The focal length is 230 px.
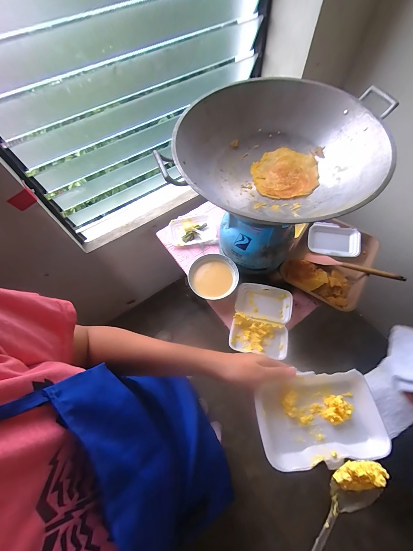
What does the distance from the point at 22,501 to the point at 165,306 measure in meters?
1.323

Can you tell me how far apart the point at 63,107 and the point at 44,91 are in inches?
2.55

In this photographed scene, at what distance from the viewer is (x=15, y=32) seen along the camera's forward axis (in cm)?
46.3

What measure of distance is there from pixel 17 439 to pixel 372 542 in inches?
59.22

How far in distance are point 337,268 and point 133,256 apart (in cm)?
87.7

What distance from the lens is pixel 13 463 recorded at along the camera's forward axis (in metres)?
0.163

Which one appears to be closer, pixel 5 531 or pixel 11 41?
pixel 5 531

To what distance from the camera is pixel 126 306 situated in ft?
4.679

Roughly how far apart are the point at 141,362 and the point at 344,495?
0.286 m

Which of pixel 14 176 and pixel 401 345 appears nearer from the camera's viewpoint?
pixel 401 345

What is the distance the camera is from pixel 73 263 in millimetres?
960

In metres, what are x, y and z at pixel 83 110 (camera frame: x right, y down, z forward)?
(-0.326, -0.438, 0.611)

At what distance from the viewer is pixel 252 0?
79.4cm

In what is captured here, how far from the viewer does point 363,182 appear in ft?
1.577

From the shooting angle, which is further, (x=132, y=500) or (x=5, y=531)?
(x=132, y=500)

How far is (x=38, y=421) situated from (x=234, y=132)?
2.309ft

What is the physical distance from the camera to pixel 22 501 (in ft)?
0.531

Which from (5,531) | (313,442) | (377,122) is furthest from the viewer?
(377,122)

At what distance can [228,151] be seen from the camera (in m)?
0.627

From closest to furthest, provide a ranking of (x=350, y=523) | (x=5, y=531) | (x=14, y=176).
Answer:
(x=5, y=531)
(x=14, y=176)
(x=350, y=523)

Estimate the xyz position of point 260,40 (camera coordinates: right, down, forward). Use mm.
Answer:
(200, -878, 858)

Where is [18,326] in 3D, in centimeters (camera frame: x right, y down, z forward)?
(-19.6, 5.3, 23.9)

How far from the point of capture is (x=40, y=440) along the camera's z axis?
0.594ft
